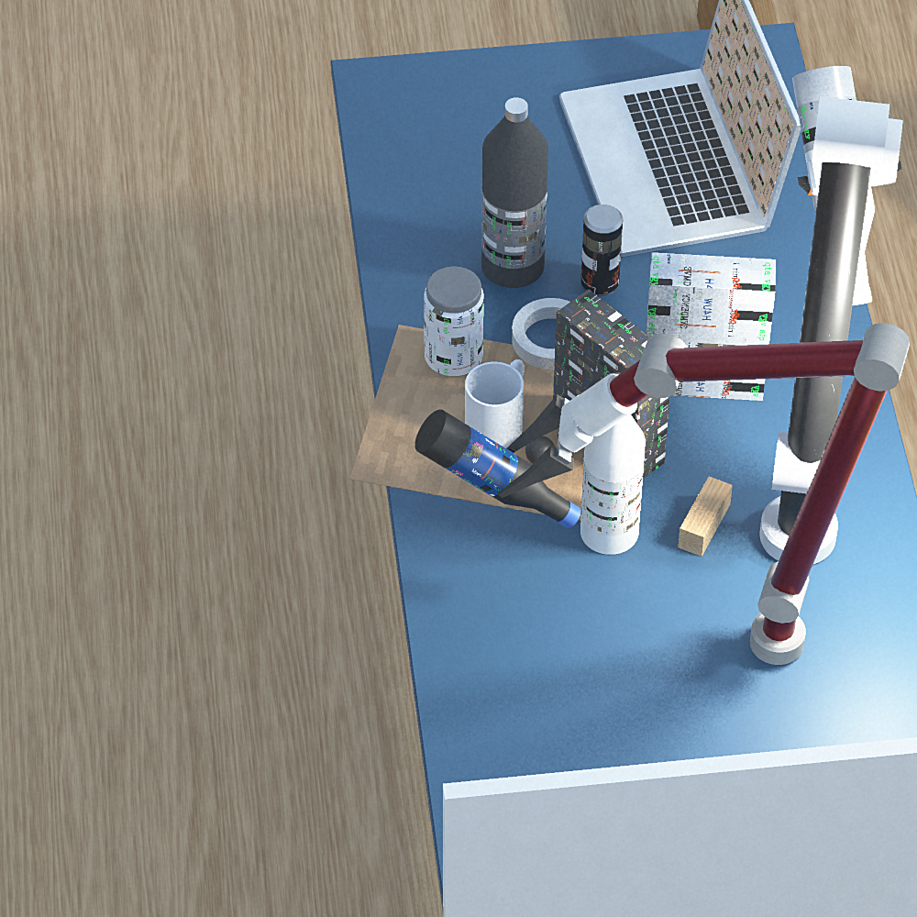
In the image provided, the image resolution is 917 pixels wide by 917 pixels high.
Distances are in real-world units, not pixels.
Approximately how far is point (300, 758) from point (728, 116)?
1.193m

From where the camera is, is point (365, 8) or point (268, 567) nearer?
point (268, 567)

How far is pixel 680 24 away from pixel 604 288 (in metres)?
1.664

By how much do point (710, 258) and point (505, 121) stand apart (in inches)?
12.94

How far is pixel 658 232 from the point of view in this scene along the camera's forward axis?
182.64 inches

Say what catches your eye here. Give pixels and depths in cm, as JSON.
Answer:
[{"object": "laptop", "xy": [691, 141], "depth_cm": 474.9}, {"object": "jar", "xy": [453, 321], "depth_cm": 439.3}]

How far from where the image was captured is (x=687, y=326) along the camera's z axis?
14.295ft

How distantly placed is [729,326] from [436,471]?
0.429m

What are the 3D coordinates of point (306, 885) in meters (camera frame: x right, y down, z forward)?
(-0.227, 0.637, 4.961)

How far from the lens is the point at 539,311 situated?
4.535 m

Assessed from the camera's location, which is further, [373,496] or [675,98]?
[373,496]

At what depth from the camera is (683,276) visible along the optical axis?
4.306 m

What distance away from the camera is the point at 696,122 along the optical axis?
4772 millimetres

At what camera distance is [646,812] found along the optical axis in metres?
3.664

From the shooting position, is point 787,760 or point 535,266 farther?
point 535,266

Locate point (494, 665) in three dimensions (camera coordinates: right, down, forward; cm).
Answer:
(4.6, 26.1, 419.1)

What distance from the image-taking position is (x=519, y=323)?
177.77 inches

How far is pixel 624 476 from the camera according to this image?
417.6 cm
